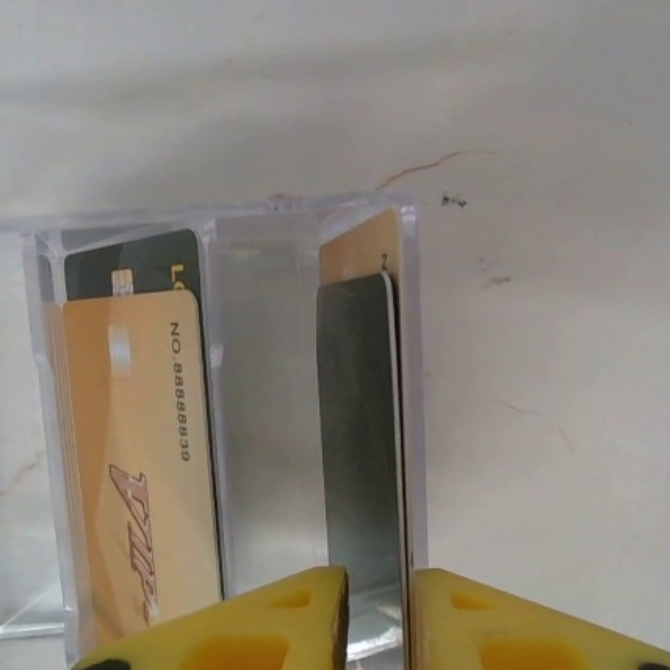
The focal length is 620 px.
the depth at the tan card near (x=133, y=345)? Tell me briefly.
The tan card near (x=133, y=345) sits 4.6 inches from the camera.
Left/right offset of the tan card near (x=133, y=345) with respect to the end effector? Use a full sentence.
Seen from the wrist camera, the tan card near (x=133, y=345) is offset from the fingertips by 1.8 inches to the left.
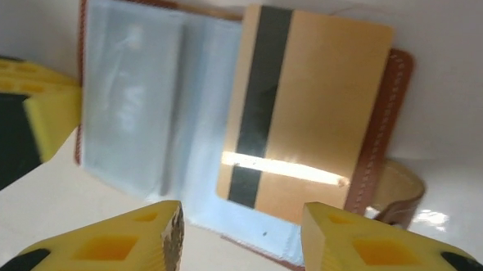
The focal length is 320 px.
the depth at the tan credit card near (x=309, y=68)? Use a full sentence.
The tan credit card near (x=309, y=68) sits 4.7 inches from the camera.
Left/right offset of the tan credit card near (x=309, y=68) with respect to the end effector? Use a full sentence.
Seen from the wrist camera, the tan credit card near (x=309, y=68) is offset from the fingertips by 1.0 inches to the right.
